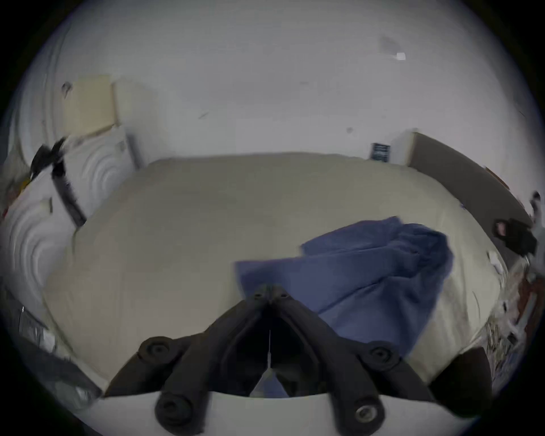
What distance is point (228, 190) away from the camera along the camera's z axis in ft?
1.750

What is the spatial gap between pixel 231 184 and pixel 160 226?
0.975 ft

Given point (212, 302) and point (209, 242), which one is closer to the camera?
point (212, 302)

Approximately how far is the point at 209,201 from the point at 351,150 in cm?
104.2

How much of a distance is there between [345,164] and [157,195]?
947 mm

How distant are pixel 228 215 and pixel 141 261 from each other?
0.842 feet

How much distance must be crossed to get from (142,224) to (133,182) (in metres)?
0.487

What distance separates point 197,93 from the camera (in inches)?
29.15

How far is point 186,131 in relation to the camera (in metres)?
0.888

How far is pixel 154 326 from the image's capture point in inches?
7.37

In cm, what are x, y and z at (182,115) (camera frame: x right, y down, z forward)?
(-59.6, -68.5, 81.2)

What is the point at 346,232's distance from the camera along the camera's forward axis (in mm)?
365

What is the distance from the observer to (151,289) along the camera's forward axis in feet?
0.794

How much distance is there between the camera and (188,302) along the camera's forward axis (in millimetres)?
235

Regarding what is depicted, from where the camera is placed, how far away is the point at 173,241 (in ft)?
1.125

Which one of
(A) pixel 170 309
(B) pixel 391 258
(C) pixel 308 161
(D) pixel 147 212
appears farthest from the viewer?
(C) pixel 308 161

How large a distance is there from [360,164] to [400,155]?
579 millimetres

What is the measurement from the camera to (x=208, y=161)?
849 mm

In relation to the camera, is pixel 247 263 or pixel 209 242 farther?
pixel 209 242

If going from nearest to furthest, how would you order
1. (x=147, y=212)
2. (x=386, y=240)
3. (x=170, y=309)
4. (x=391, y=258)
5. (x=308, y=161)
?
(x=170, y=309)
(x=391, y=258)
(x=386, y=240)
(x=147, y=212)
(x=308, y=161)

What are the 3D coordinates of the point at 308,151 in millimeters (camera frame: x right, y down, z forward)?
(246, -459, 1026)

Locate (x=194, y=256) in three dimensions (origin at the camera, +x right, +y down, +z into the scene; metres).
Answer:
(-0.167, 0.080, 0.314)

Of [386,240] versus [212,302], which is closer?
[212,302]
